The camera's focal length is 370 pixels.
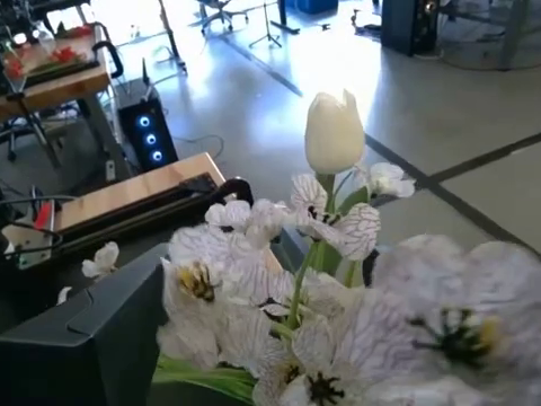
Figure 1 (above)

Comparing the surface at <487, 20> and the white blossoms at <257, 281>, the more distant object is the surface at <487, 20>.
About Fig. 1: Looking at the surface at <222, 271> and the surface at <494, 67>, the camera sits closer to the surface at <222, 271>.
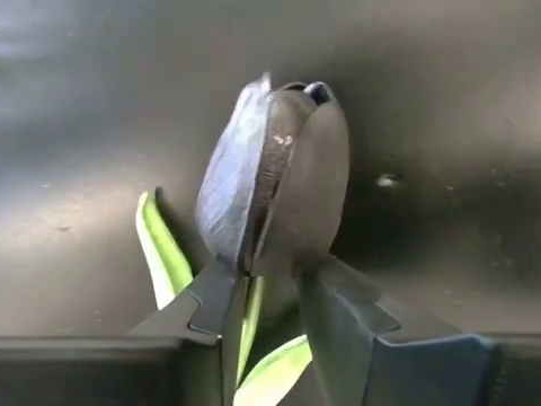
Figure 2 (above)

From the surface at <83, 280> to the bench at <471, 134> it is 0.14 m.
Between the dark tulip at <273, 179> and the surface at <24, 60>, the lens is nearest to the dark tulip at <273, 179>.
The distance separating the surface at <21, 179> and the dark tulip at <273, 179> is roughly 0.11 m.
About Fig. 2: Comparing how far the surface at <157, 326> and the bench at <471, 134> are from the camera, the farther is the bench at <471, 134>.
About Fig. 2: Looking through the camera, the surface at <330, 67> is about 0.10 m away.
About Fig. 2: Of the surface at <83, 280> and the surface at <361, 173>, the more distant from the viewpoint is the surface at <83, 280>.
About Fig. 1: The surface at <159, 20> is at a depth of 4.02 m.
